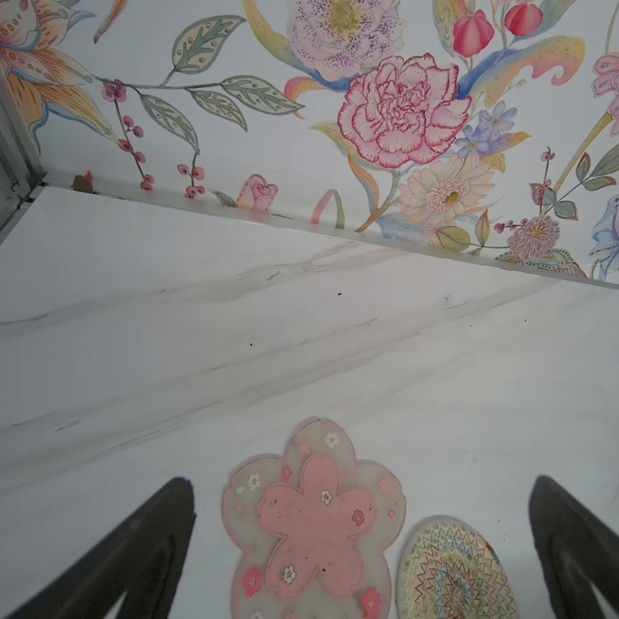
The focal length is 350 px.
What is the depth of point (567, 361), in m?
0.48
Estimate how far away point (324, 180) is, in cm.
48.4
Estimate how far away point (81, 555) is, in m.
0.24
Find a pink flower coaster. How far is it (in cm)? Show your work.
Position in the image: (313, 506)
Opposite edges: (223, 519), (404, 519)
Size in the image = 404 - 223 = 181 px
True size ≈ 15.1 cm
Distance = focal length · true size / size in the image = 350 · 15.1 / 181 = 29.2 cm
